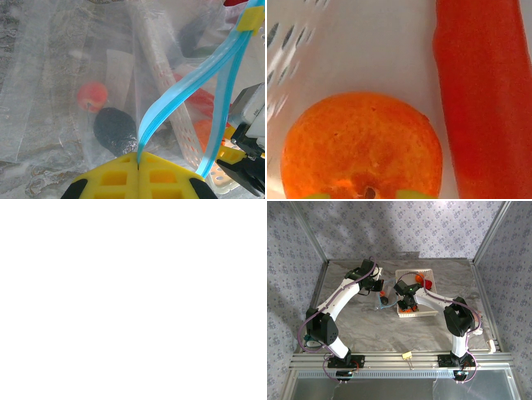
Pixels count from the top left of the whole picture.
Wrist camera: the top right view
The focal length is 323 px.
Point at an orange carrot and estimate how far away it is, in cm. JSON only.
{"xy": [491, 52], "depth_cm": 11.8}
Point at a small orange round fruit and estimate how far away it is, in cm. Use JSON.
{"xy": [359, 155], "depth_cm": 10.6}
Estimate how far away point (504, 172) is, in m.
0.120
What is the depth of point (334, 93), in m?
0.146
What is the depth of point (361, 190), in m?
0.105
